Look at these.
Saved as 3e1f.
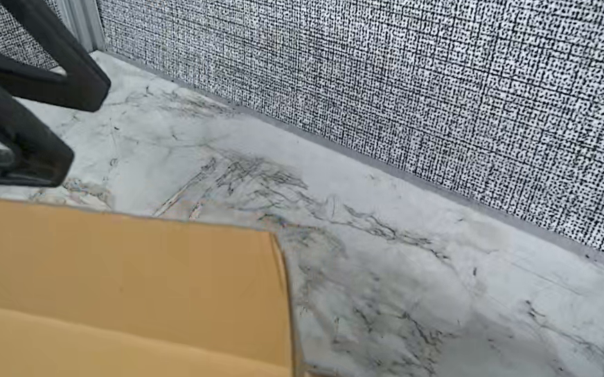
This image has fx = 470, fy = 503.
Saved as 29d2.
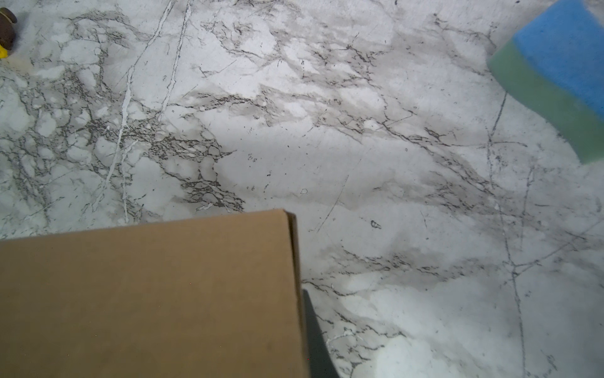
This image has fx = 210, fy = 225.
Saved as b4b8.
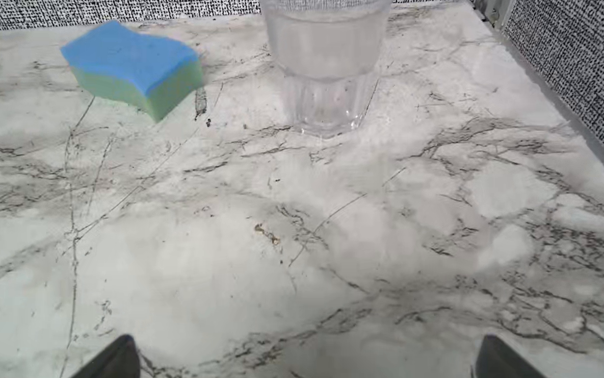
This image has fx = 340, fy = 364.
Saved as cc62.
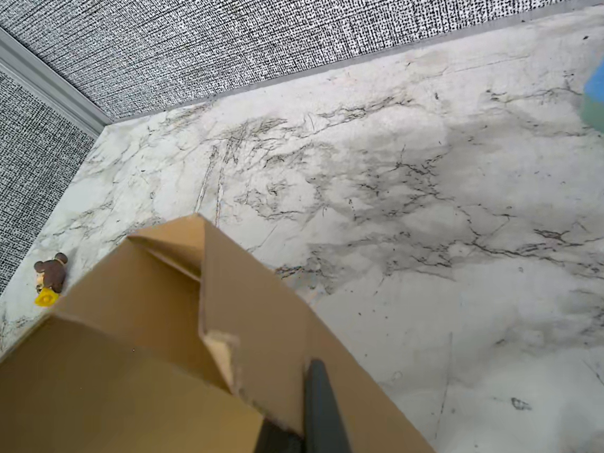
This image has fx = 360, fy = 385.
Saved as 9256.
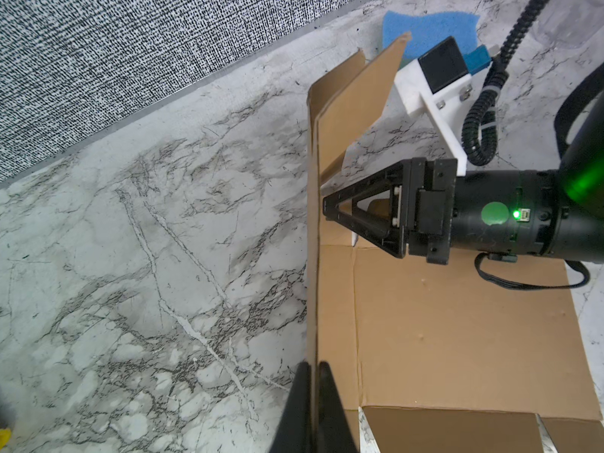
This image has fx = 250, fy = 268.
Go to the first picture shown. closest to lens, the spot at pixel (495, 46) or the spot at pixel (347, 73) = spot at pixel (495, 46)
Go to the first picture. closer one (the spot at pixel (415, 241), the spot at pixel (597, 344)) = spot at pixel (597, 344)
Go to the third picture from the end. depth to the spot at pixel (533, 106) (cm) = 26.6
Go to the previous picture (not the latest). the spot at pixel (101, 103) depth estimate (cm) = 65.8
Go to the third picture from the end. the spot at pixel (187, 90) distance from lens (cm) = 29.0
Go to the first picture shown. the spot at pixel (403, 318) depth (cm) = 33.5
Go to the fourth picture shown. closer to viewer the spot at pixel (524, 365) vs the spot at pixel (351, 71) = spot at pixel (524, 365)
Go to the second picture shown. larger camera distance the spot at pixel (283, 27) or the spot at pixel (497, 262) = spot at pixel (283, 27)
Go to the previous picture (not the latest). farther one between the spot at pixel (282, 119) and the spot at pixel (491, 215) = spot at pixel (282, 119)
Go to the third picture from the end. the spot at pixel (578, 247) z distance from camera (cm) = 19.4
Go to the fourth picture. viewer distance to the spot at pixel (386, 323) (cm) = 24.5
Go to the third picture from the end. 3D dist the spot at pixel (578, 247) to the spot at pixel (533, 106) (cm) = 12.1
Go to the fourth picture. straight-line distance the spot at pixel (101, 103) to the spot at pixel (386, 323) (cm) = 66.4
